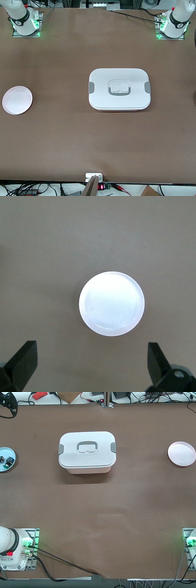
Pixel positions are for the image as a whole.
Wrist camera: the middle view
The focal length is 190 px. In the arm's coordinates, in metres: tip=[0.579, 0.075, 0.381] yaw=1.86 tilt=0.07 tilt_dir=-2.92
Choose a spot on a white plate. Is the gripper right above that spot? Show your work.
White plate: at (111, 302)
Spot straight below the gripper: (100, 293)
Offset right in the picture ≈ 0.031 m
Offset up in the picture ≈ -0.027 m
Picture right, in the arm's axes = (cos(yaw), sin(yaw)) = (cos(1.86), sin(1.86)) = (-0.285, 0.958)
Picture up, in the arm's axes = (-sin(yaw), cos(yaw)) = (-0.958, -0.285)
Move = offset right × picture right + offset up × picture up = 0.031 × (-0.285, 0.958) + (-0.027) × (-0.958, -0.285) = (0.017, 0.037) m
Target = tip + move = (0.579, 0.075) + (0.017, 0.037) = (0.596, 0.112) m
Length of the move = √(0.017² + 0.037²) = 0.041 m
Lined up (within 0.02 m)? 0.041 ≥ 0.02, so no
